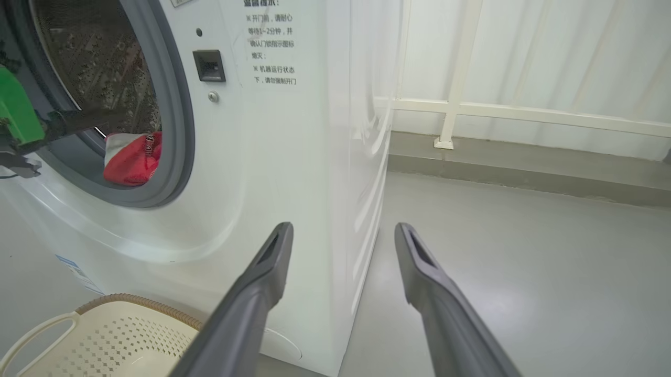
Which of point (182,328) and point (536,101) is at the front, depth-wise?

point (182,328)

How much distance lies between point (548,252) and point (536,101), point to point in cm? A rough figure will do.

65

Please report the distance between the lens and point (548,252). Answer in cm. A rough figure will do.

68

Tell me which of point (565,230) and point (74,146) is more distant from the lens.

point (565,230)

